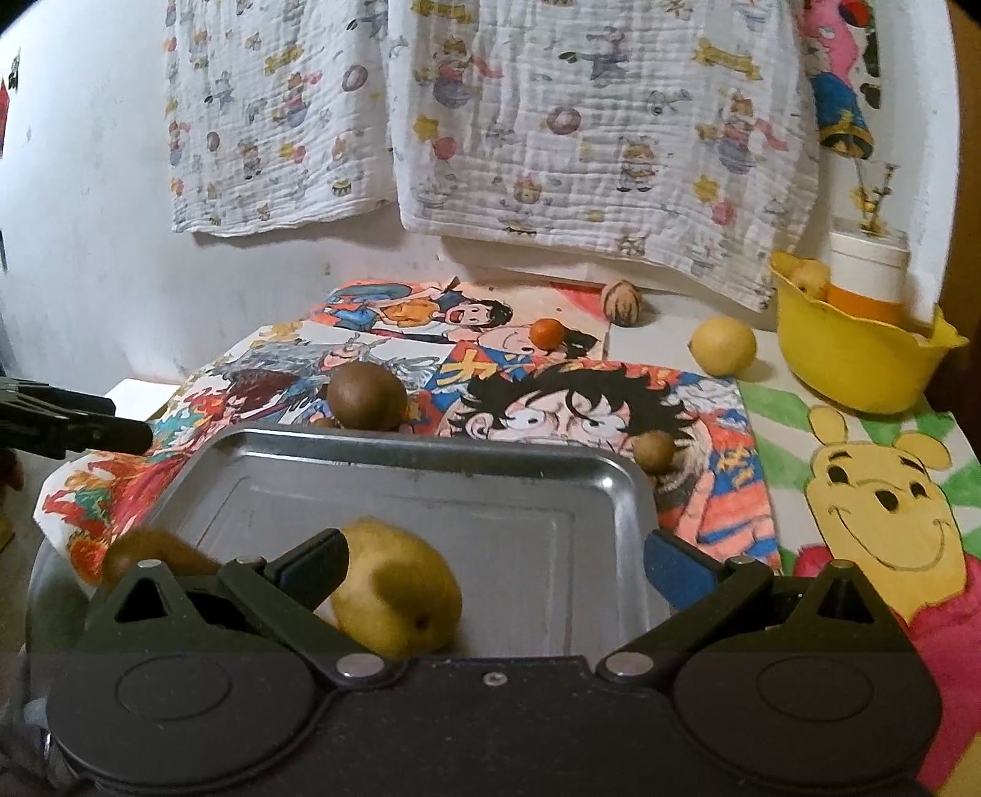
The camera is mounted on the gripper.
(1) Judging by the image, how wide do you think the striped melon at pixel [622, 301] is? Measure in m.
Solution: 0.043 metres.
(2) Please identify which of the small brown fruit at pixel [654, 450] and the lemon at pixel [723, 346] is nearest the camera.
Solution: The small brown fruit.
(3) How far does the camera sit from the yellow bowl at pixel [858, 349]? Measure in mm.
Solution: 282 millimetres.
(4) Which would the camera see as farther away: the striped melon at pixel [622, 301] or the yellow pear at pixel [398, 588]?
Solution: The striped melon.
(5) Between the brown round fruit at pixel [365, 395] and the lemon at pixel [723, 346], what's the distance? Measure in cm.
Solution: 30.2 centimetres.
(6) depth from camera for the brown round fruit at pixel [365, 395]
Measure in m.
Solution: 0.317 metres.
